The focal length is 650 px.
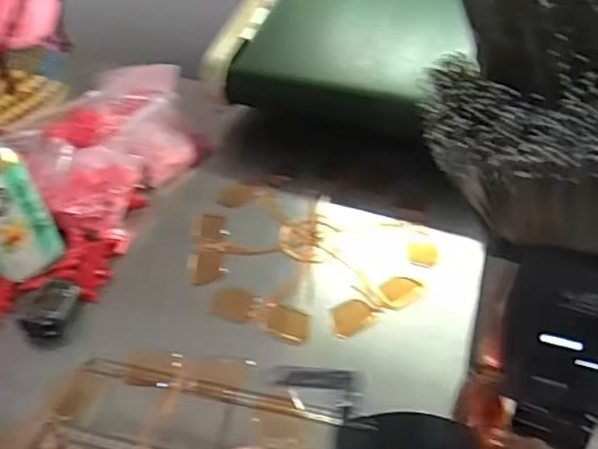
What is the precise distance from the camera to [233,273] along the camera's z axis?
82.8 cm

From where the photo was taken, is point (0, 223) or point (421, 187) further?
point (421, 187)

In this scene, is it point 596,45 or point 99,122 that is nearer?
point 596,45

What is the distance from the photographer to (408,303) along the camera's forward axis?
0.770 meters

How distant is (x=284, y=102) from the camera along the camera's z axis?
38.71 inches

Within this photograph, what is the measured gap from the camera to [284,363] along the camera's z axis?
72.3cm

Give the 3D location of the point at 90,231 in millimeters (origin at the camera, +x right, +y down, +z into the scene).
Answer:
(-278, 9, 882)

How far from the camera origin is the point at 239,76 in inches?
38.76

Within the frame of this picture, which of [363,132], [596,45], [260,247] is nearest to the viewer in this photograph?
[596,45]

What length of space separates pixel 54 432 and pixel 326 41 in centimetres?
64.9

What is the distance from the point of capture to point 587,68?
1.518 feet

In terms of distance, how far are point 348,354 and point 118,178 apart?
0.421 meters

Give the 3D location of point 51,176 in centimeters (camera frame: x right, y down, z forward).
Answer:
(-34.2, -6.7, 91.1)

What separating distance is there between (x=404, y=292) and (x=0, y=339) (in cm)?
48.7

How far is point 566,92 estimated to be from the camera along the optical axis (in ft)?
1.562

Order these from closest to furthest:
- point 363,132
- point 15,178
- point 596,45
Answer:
point 596,45 < point 15,178 < point 363,132

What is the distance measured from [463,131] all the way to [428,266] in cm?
35.0

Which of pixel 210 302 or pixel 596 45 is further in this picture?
pixel 210 302

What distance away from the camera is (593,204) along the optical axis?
484mm

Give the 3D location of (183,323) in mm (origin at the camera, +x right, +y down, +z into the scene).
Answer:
(-135, 116, 771)

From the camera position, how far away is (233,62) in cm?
98.9

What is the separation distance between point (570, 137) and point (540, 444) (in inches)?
12.63

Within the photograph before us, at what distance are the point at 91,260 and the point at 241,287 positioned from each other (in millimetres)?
203
